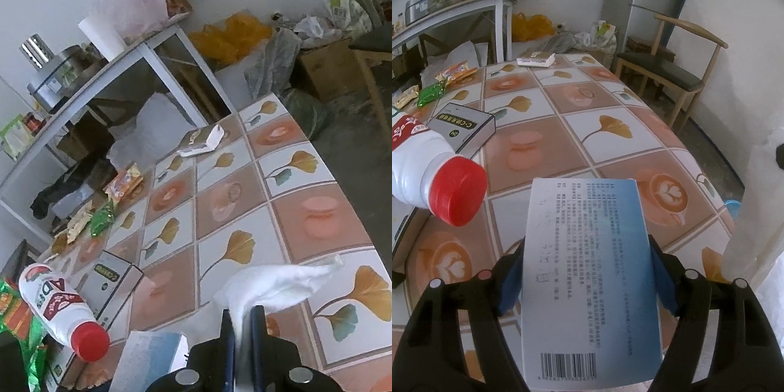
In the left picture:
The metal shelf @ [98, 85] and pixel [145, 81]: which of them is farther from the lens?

Pixel [145, 81]

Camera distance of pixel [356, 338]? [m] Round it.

0.16 metres

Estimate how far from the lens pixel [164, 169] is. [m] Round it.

0.59 metres

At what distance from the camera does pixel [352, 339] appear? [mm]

165 millimetres

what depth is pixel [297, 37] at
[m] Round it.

1.22 metres

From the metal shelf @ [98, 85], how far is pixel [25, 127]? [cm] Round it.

63 centimetres

